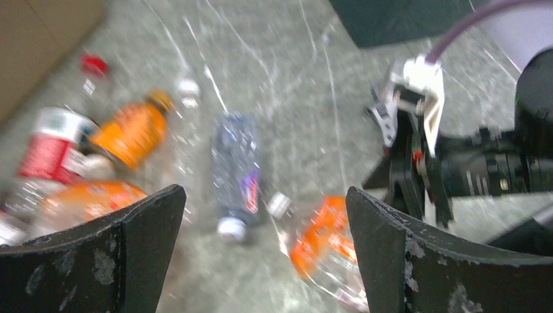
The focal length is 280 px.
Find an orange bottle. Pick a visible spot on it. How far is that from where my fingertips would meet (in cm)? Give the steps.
Where the fingertips would meet: at (264, 191), depth ≈ 14.9 cm
Orange bottle: at (129, 136), depth ≈ 34.5 cm
Forward = object depth - fingertip depth = 34.5 - 14.9 = 19.6 cm
Right of the fingertips ≈ -17.4 cm
Down from the fingertips ≈ -4.4 cm
Straight-line distance = √(forward² + right² + down²) = √(19.6² + (-17.4)² + (-4.4)²) = 26.6 cm
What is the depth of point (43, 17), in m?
0.365
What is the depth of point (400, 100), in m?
0.228
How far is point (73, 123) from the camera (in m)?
0.342
